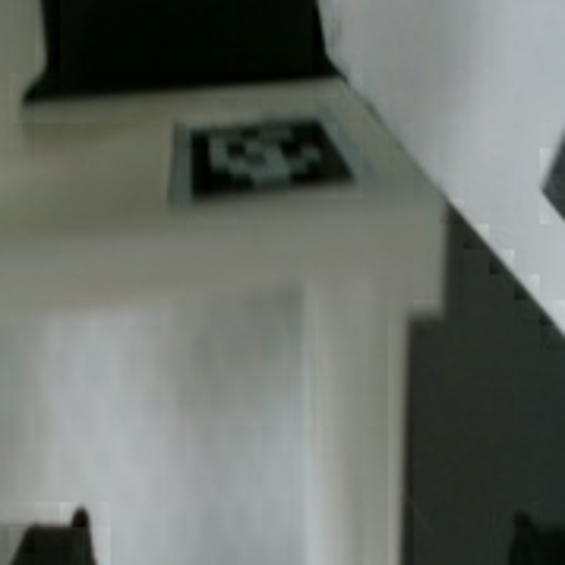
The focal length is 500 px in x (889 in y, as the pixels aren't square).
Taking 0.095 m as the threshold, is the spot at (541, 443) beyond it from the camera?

Yes

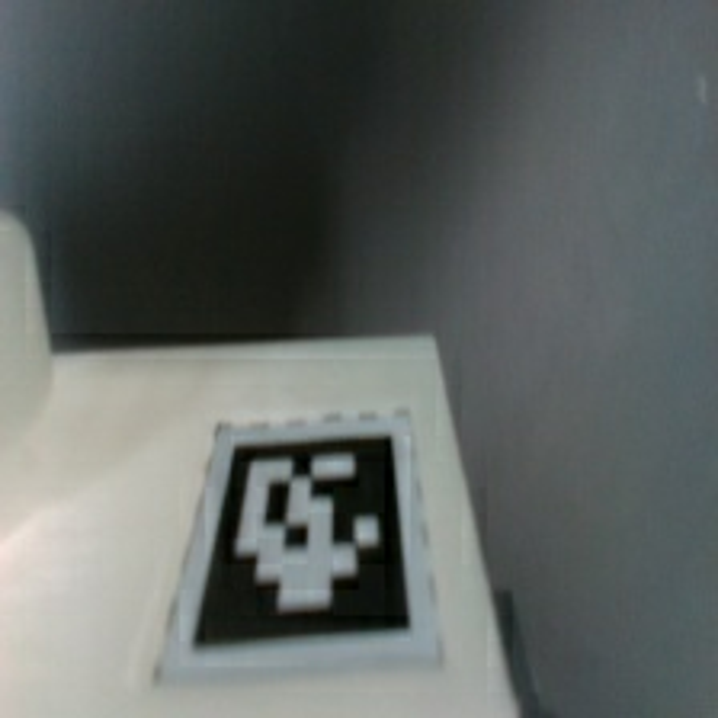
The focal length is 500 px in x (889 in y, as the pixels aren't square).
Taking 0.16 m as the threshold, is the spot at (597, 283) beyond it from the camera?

No

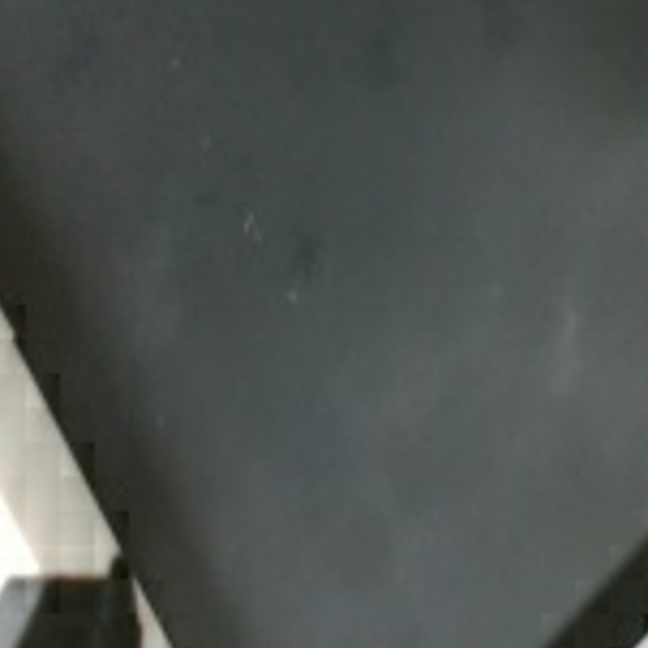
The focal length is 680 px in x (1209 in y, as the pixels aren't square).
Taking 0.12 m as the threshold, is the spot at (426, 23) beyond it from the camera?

Yes

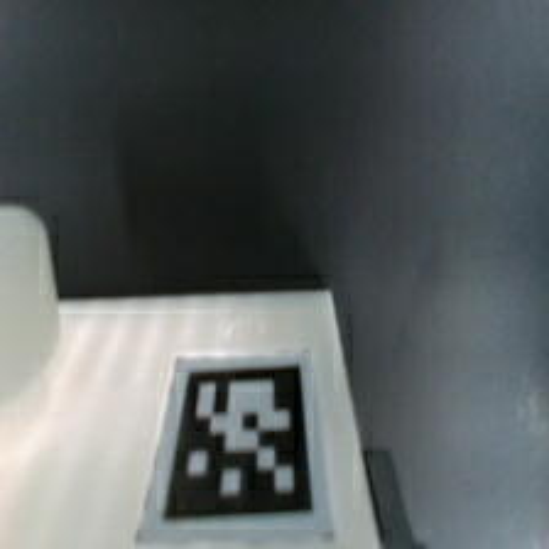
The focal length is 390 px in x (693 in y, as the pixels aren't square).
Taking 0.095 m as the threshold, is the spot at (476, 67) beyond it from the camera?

No

